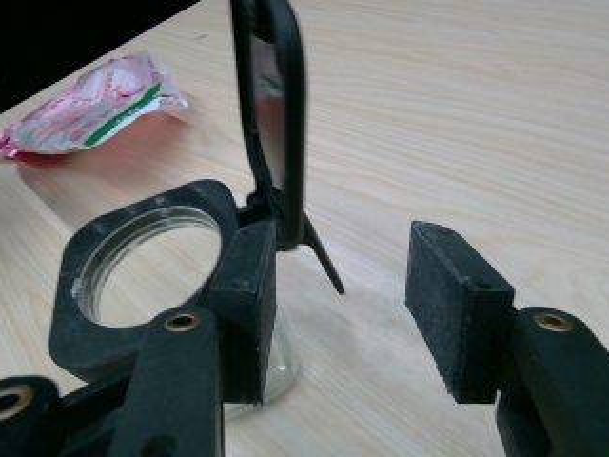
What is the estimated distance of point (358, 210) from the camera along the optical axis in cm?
26.1

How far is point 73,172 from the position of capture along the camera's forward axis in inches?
14.23

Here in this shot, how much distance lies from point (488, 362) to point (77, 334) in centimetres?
12.7

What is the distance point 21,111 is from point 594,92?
562 millimetres

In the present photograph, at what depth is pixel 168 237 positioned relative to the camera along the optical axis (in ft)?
0.923

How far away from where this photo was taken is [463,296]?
0.244ft

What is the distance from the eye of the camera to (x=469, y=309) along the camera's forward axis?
0.241 ft

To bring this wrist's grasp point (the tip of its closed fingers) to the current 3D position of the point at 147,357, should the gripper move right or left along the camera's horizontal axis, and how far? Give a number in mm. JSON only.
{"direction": "left", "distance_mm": 33}

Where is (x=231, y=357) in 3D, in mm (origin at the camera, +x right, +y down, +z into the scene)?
(-13, 23, 74)

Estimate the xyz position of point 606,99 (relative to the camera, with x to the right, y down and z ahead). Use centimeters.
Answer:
(20.9, -8.9, 28.2)

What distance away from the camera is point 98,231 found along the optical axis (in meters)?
0.172

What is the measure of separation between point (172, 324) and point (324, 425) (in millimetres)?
135

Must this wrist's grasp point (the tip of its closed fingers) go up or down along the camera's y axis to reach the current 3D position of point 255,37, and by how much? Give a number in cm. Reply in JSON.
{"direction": "up", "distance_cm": 6.0}

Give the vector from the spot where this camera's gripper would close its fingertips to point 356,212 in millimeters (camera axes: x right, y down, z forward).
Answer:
(23, -17, 148)

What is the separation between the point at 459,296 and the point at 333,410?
0.130m

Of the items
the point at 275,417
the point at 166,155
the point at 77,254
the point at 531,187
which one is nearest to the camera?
the point at 77,254

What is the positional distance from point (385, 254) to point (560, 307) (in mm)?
89

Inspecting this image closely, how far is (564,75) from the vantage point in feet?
1.016

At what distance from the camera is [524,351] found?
0.218 ft

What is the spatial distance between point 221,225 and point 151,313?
113 mm

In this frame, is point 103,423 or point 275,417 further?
point 275,417

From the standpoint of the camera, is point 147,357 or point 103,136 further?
point 103,136

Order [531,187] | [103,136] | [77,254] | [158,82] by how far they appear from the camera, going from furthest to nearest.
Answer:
[158,82], [103,136], [531,187], [77,254]

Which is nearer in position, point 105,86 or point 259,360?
point 259,360

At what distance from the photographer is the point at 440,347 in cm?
8.7

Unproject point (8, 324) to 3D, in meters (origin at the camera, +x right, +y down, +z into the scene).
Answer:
(-0.186, 0.061, 0.260)

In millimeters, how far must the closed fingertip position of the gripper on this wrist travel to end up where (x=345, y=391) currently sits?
103
